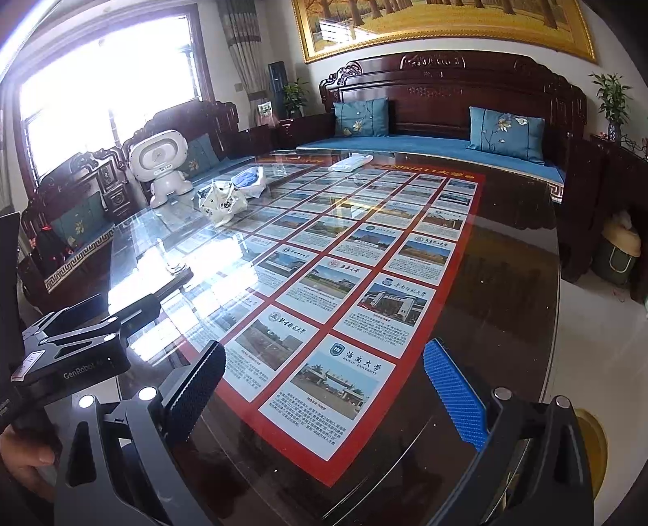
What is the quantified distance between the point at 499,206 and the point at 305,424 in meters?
0.486

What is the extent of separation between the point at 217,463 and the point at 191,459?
0.089ft

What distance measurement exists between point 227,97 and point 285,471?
2.686 m

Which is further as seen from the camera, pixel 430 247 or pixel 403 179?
pixel 403 179

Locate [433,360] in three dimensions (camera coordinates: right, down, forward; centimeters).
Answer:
(5.1, 4.5, 10.2)

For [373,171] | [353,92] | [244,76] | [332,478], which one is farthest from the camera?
[244,76]

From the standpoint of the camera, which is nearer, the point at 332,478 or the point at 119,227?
the point at 332,478

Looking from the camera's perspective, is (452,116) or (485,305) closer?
(485,305)

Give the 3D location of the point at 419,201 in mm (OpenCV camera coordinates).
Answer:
(184, -119, 446)

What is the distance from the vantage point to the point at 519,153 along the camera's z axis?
965 millimetres

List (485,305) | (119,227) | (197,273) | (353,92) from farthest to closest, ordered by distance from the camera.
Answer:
(353,92) → (119,227) → (197,273) → (485,305)

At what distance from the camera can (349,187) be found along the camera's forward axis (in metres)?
0.555

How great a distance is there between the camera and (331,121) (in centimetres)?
187.7

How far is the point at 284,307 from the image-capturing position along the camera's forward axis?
270mm

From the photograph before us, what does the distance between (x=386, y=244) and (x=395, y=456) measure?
267mm

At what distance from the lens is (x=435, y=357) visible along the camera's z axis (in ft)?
0.331

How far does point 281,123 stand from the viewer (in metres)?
1.718

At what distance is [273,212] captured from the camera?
50.4cm

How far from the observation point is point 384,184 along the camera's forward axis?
54.3cm

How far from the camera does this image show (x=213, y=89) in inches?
70.60

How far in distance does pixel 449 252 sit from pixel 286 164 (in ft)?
2.547

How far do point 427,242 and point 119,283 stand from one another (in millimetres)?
585

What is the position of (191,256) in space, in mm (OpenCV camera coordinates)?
(-244, -13, 414)
